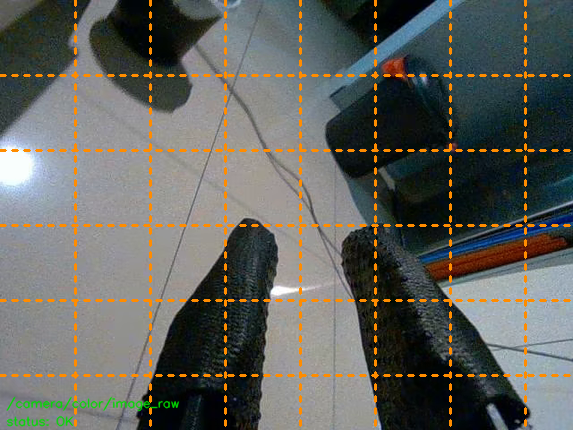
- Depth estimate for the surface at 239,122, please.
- Roughly 1129mm.
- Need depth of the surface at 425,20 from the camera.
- I'd say 1403mm.
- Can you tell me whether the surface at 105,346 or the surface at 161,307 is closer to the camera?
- The surface at 105,346 is in front.
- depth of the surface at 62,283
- Looks like 590mm.
